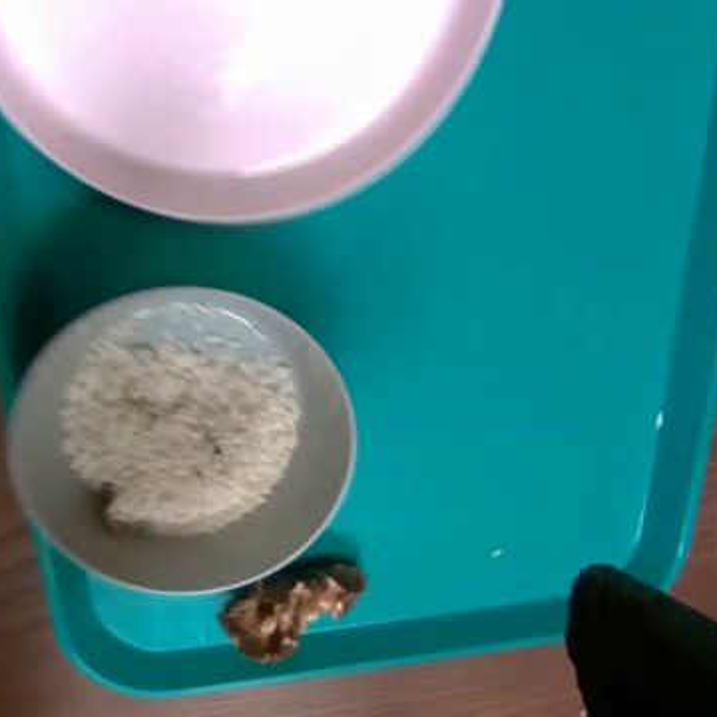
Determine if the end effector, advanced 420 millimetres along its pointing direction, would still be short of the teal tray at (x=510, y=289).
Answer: no
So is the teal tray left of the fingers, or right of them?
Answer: I'm going with right.
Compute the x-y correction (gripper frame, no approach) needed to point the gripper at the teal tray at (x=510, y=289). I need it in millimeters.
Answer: Move 106 millimetres right and 22 millimetres down.
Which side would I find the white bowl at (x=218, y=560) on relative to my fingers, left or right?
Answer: Left.
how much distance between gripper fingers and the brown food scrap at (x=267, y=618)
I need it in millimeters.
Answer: 210 millimetres, roughly.
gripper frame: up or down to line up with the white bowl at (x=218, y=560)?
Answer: Shift down.
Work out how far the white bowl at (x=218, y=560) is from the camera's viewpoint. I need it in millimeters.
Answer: Estimated at 261 millimetres.
